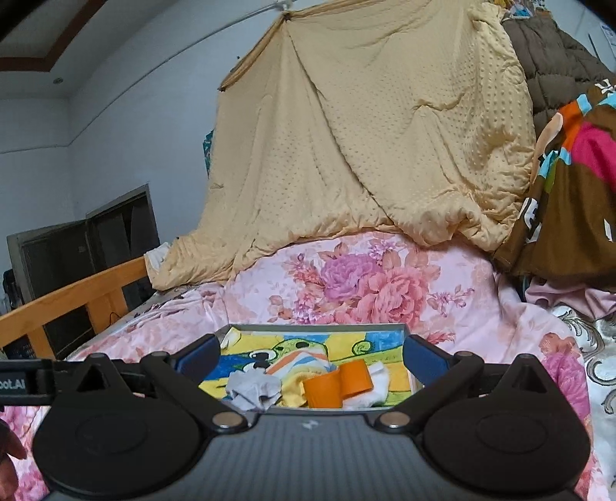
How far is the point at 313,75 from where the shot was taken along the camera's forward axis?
0.897m

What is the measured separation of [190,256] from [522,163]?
918mm

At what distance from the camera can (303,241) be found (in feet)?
2.427

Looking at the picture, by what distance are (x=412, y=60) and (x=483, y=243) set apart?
2.397 feet

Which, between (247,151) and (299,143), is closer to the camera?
(299,143)

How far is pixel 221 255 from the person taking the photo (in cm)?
81.6

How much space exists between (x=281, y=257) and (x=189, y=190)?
0.928 metres

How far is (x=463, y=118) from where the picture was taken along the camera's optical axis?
0.653 m

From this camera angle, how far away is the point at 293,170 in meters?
0.849

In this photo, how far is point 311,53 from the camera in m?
0.909

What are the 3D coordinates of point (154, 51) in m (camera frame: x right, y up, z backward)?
(-0.985, 1.355, -1.197)

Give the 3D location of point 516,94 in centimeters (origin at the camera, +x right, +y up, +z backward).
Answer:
(45.5, 38.5, -42.0)

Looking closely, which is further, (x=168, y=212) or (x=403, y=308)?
(x=168, y=212)

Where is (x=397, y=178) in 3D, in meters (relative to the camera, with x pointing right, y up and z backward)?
(0.229, 0.241, -0.718)

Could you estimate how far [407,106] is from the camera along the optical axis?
79.6 cm

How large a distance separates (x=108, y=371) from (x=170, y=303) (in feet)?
1.995

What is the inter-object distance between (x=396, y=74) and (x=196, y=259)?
3.000ft

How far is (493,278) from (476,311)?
0.101 m

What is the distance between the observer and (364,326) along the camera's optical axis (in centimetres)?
50.9

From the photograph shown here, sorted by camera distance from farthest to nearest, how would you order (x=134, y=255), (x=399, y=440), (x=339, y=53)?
(x=134, y=255)
(x=339, y=53)
(x=399, y=440)

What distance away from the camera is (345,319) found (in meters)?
0.553

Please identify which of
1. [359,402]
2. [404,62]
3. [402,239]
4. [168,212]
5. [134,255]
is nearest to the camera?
[359,402]

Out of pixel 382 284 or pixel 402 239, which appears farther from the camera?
pixel 402 239
